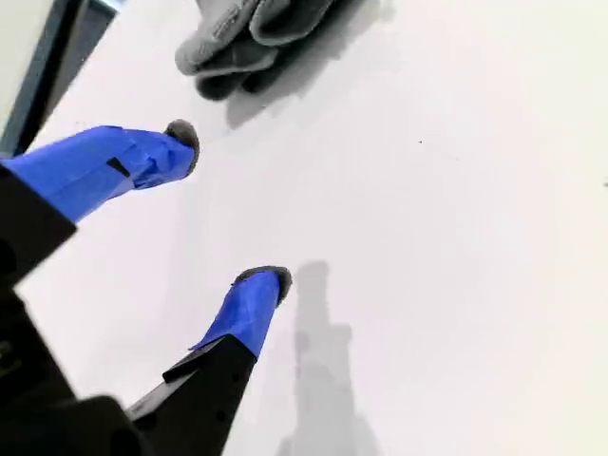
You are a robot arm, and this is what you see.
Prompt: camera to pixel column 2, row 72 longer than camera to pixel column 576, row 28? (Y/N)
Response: Y

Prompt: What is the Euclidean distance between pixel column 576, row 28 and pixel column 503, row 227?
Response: Around 0.063 m

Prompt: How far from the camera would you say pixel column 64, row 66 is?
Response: Around 1.107 m

